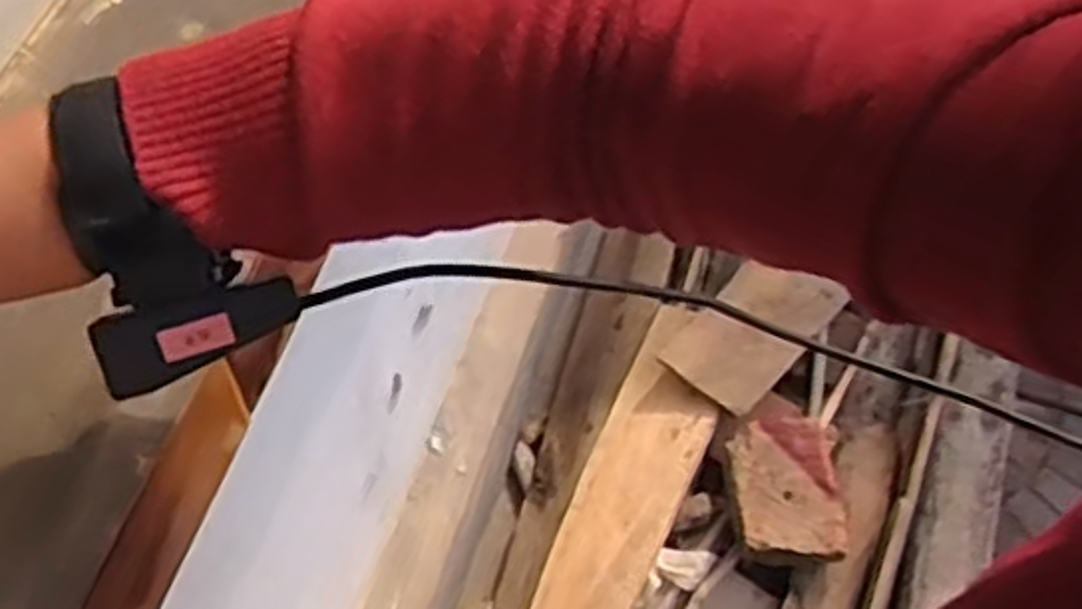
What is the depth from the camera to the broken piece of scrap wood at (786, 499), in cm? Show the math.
Opposite edges: (754, 420), (755, 552)
True size across the line of sight ≈ 14.7 cm
Size in the image = √((755 - 754)² + (552 - 420)²) = 132 px
Focal length ≈ 1130 px
Distance = focal length · true size / size in the image = 1130 · 14.7 / 132 = 125.8 cm
